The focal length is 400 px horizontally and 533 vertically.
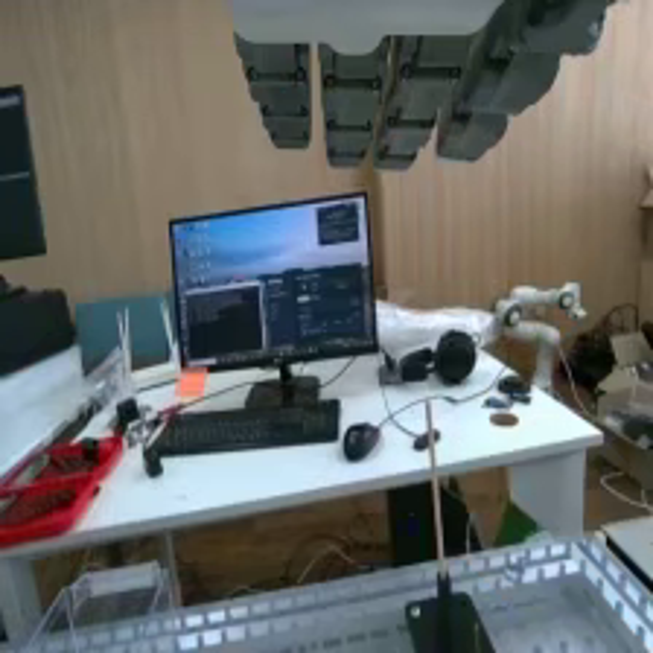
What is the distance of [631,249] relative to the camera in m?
2.800

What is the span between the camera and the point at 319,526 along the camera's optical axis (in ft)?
5.904

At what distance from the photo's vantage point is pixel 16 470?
0.882 m

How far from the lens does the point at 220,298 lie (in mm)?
1070

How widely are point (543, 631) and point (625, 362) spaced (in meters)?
2.463

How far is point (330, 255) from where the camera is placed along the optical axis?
104.8cm

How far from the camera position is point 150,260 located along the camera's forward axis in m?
2.541

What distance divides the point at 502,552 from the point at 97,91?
2807mm

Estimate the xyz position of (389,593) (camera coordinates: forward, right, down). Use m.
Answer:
(0.433, 0.064, 0.220)

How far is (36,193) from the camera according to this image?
39.95 inches

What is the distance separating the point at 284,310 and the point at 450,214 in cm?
180.0

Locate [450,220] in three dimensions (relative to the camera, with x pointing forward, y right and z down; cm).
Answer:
(255.0, 76.4, -50.6)

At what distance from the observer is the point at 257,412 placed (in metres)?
1.000

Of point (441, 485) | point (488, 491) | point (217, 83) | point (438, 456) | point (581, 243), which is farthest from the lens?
point (581, 243)

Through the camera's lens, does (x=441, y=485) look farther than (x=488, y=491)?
No

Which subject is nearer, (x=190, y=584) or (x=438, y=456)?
(x=438, y=456)

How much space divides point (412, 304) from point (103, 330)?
6.439 feet

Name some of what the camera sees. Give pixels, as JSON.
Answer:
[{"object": "clear container", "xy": [118, 581]}]
